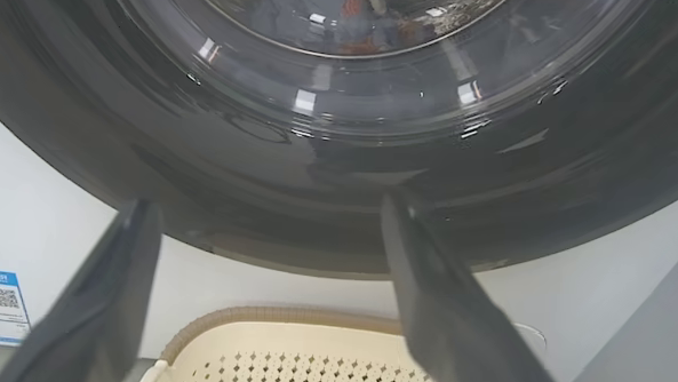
Which is the closer of the two, the spot at column 228, row 360 or the door near column 14, row 87?
A: the door near column 14, row 87
B: the spot at column 228, row 360
A
How far is the spot at column 577, row 300 from the door near column 14, row 87?
A: 42.9 cm
B: 29.9 cm
A
Depth of the spot at column 672, row 329 from the viewer?
A: 26.7 cm
B: 108.2 cm
C: 67.9 cm
D: 42.6 cm
C
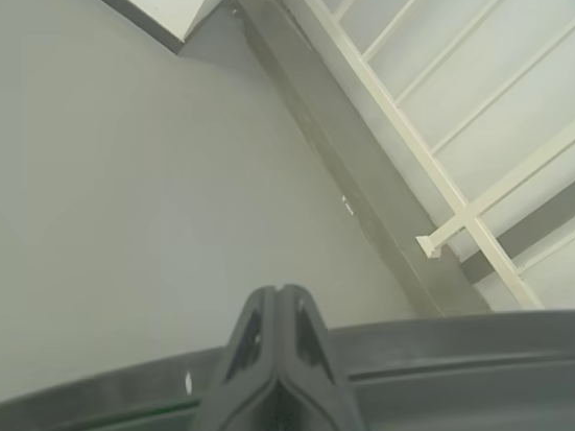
Which is the closer of the two, the spot at column 531, row 1 or the spot at column 338, row 187?
A: the spot at column 338, row 187
B: the spot at column 531, row 1
B
How far is the white railing near column 462, row 137 from the spot at column 3, row 171?
A: 91.5 cm
B: 45.4 cm
A
Depth of the white railing near column 462, row 137 from the viewer?
A: 113.9 cm
B: 61.7 cm
A
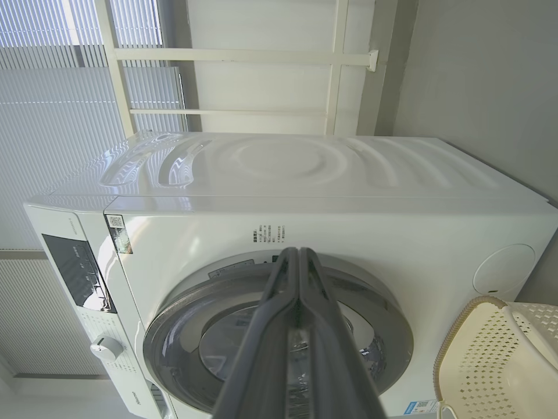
Which is the closer of the two, the control panel near column 71, row 267 or the knob near column 105, row 348?
A: the control panel
B: the knob
A
How far is the control panel near column 71, row 267 from the spot at column 111, row 211?
A: 24.3 cm
B: 42.6 cm
C: 13.9 cm
D: 7.9 cm
C
Depth of the spot at column 72, row 141 from the viewer?
A: 113.6 cm
B: 80.1 cm
C: 56.5 cm
D: 39.8 cm
A
